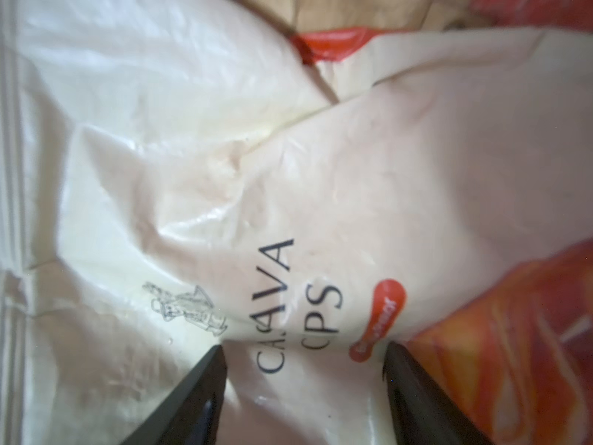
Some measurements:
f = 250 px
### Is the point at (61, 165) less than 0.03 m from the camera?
no

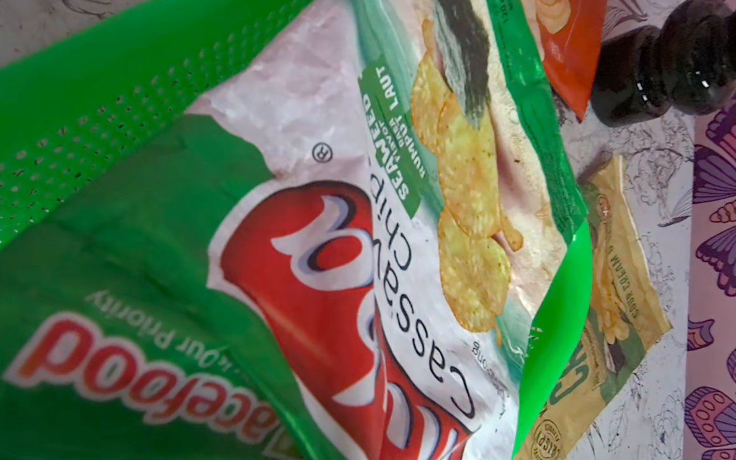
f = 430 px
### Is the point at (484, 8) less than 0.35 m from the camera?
yes

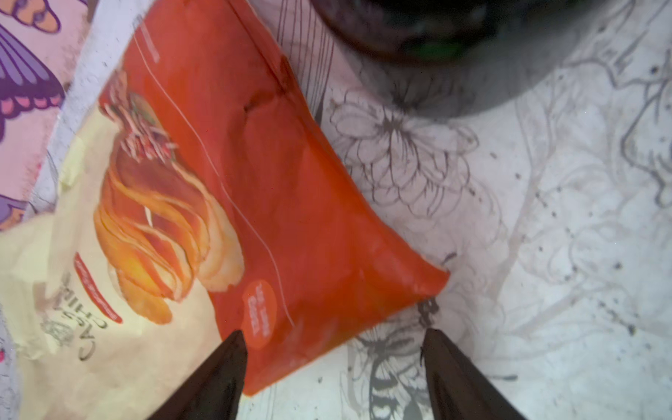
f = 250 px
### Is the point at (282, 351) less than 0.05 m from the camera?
no

